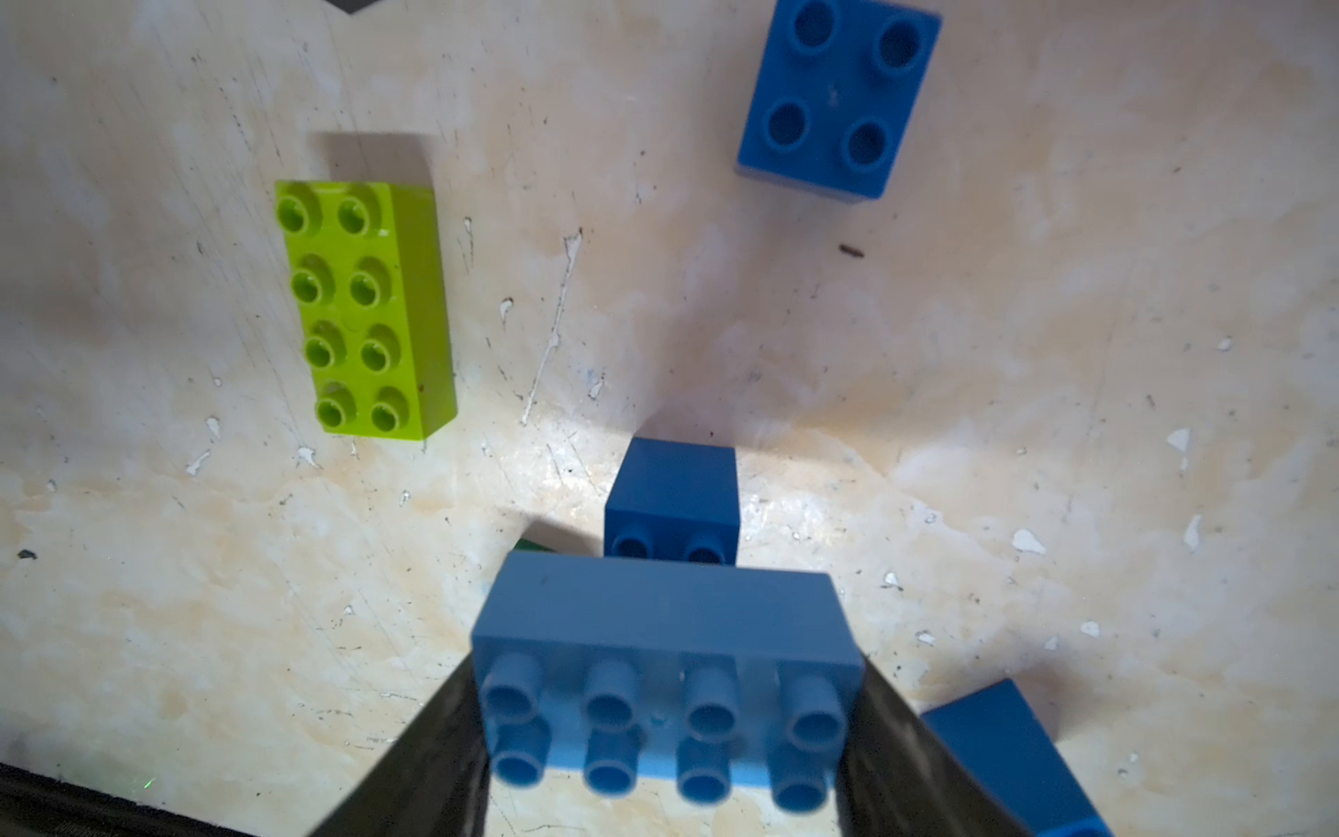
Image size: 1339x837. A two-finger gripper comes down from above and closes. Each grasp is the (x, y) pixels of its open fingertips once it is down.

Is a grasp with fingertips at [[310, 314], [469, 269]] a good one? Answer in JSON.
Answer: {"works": true}

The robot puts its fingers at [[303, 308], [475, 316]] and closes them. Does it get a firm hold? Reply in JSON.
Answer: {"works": true}

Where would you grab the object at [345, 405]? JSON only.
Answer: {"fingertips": [[342, 137], [425, 456]]}

